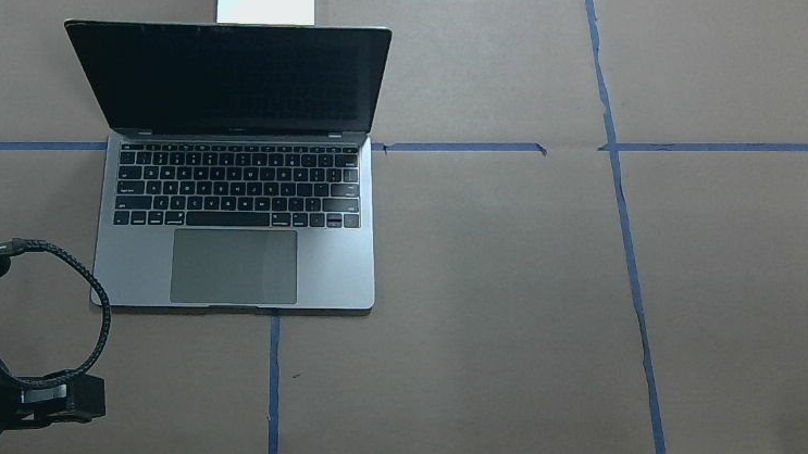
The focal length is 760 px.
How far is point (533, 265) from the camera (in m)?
0.851
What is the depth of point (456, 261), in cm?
85.2
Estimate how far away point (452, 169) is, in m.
0.891
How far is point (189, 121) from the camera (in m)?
0.898
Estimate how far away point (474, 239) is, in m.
0.858
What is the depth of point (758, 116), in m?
0.918
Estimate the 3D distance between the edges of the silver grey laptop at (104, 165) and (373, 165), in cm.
31.2
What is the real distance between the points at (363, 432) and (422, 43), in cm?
48.1
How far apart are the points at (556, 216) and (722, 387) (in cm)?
24.7
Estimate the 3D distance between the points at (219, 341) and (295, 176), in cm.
20.7
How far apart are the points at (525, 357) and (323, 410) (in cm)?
22.5
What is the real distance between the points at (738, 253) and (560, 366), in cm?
25.3
